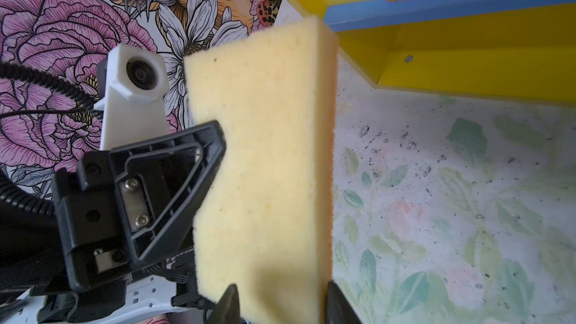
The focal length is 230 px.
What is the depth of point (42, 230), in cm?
15.7
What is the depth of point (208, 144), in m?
0.107
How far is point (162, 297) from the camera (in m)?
0.331
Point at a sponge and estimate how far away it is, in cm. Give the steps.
Position in the image: (261, 83)
Opposite edges: (257, 323), (261, 31)
Span in the image = √((261 - 257)² + (323 - 31)²) = 292 px
Actual span ≈ 11.1 cm
Distance from the camera = focal length · actual span / span in the image = 230 · 11.1 / 292 = 8.7 cm
